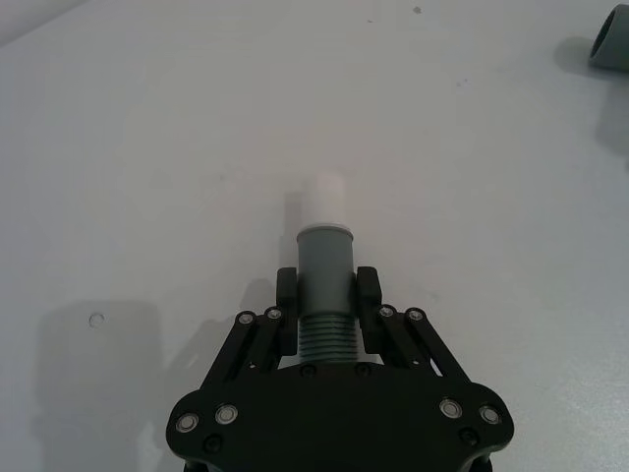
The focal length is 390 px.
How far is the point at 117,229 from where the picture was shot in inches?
7.27

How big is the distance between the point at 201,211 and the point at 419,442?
14.1 centimetres

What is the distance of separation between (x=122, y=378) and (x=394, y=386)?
0.119 metres

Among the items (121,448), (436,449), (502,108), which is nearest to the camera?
(436,449)

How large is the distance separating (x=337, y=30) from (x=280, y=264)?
14.6cm

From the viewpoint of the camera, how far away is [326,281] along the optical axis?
0.480 feet

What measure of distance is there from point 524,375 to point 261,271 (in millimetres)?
119

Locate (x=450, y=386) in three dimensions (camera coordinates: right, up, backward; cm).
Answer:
(3.5, -3.8, -9.7)

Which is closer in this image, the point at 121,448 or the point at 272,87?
the point at 121,448

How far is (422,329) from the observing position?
132 mm

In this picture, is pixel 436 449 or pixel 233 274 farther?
pixel 233 274

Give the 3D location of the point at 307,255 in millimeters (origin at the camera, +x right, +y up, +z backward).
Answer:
(-3, -7, -154)

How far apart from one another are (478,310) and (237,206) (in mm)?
120

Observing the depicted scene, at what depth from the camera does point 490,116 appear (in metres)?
0.208

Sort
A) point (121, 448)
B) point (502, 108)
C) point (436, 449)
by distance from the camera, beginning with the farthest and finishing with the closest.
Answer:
point (502, 108), point (121, 448), point (436, 449)

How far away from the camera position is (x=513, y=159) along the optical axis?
19.9 cm

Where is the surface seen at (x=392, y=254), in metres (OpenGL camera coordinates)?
(0.036, -0.007, -0.174)

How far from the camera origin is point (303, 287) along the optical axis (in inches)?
5.88

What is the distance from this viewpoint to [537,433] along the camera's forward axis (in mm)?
148

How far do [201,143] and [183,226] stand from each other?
0.155 ft

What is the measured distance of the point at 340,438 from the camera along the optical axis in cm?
8.5

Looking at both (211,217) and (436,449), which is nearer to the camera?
(436,449)

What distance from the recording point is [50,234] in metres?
0.186
